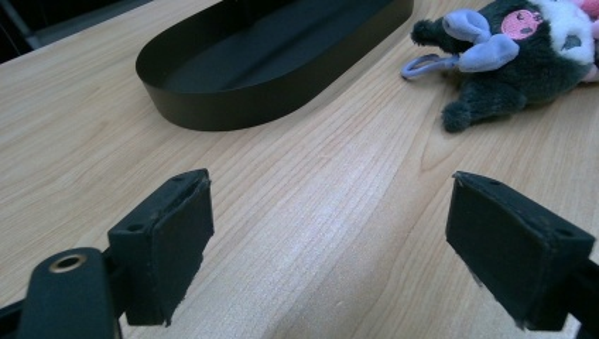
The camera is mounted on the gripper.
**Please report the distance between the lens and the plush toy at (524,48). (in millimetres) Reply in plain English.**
Estimated at 174mm.

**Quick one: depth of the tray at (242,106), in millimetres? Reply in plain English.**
Around 198mm.

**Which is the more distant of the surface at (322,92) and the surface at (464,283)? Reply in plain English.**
It would be the surface at (322,92).

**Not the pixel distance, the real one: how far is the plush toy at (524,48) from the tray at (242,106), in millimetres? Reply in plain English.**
Best guess: 170mm.

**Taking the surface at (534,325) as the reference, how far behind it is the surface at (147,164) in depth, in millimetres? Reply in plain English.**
The surface at (147,164) is farther by 130mm.

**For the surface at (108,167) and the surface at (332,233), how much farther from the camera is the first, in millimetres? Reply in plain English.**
Roughly 53mm farther from the camera.

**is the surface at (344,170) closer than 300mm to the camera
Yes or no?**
Yes

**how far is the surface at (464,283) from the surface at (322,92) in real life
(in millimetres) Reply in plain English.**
156mm or so.

